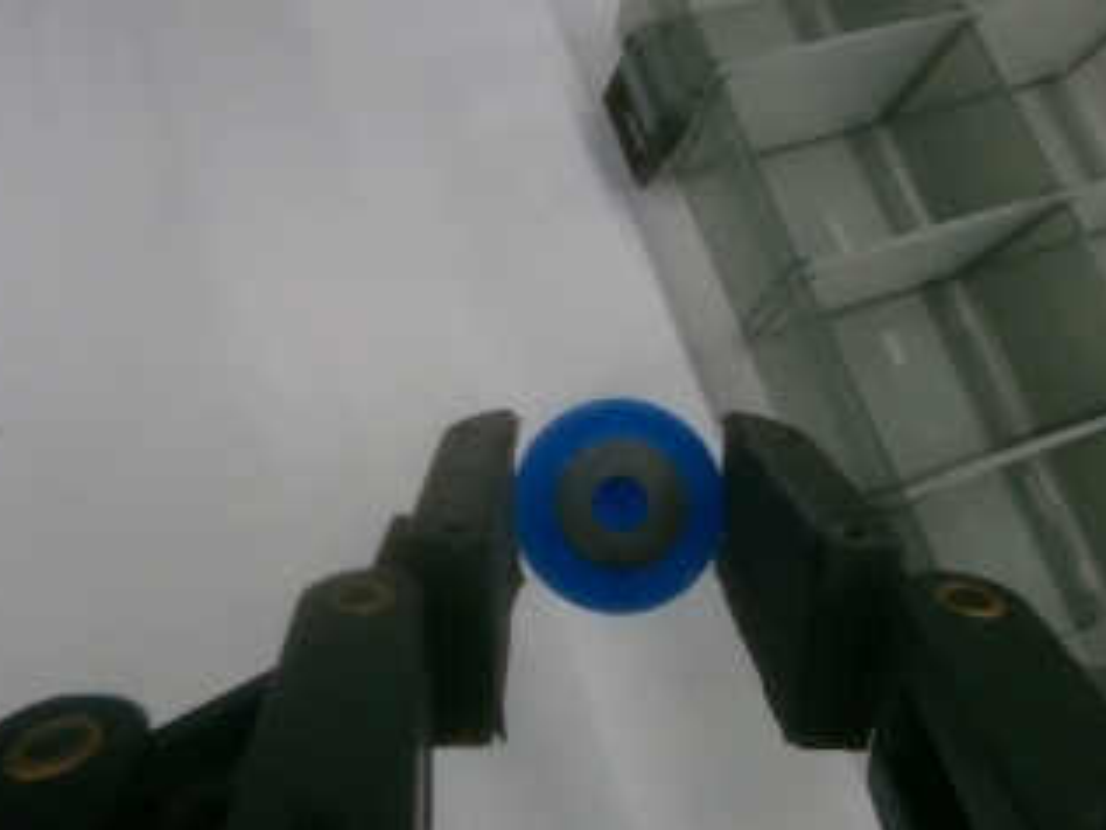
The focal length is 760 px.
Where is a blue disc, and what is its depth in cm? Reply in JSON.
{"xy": [607, 425], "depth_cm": 8.7}
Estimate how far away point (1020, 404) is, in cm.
19.2
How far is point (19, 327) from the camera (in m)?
0.174
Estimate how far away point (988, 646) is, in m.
0.060
